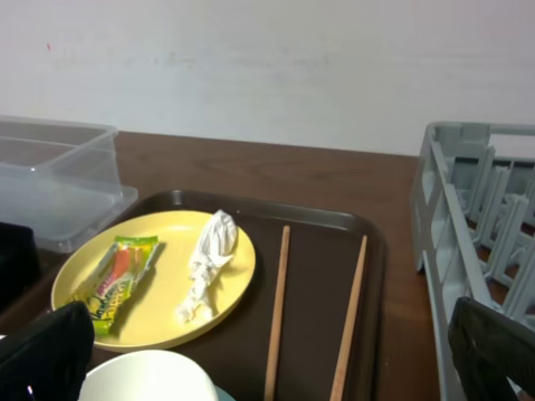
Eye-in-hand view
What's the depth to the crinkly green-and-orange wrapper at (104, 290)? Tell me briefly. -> Roughly 325 millimeters from the viewpoint.
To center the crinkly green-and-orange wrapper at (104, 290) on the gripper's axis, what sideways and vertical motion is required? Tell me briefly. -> Move 145 millimeters left and 139 millimeters down.
